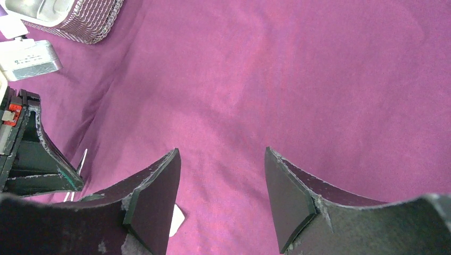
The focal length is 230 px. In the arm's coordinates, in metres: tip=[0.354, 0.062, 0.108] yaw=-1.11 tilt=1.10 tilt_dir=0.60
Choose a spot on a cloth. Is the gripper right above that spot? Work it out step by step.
Cloth: at (219, 79)
Where the gripper would land: (247, 161)
Gap right in the picture ≈ -0.029 m
Gap up in the picture ≈ 0.094 m
Picture right, in the arm's axes = (cos(yaw), sin(yaw)) = (cos(-1.11), sin(-1.11)) = (0.445, -0.896)
Picture up, in the arm's axes = (-sin(yaw), cos(yaw)) = (0.896, 0.445)
Move = gap right * picture right + gap up * picture up = -0.029 * (0.445, -0.896) + 0.094 * (0.896, 0.445) = (0.071, 0.068) m
Goal = tip + move = (0.354, 0.062) + (0.071, 0.068) = (0.425, 0.130) m
Distance to move = sqrt(0.071^2 + 0.068^2) = 0.098 m
Lined up (within 0.02 m)? 0.098 >= 0.02, so no
